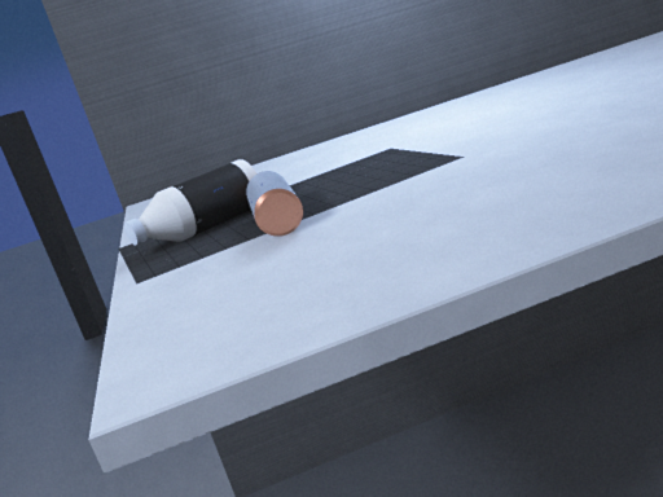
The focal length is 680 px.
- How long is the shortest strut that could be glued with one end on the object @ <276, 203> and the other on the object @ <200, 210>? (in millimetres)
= 13
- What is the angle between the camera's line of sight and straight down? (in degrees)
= 72
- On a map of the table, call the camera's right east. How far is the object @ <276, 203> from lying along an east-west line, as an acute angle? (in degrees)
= 79
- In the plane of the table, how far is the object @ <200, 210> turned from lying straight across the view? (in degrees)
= 40
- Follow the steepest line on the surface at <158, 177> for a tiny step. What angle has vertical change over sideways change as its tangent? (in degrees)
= 90
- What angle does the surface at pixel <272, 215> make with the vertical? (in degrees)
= 0
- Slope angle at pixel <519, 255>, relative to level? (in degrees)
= 0
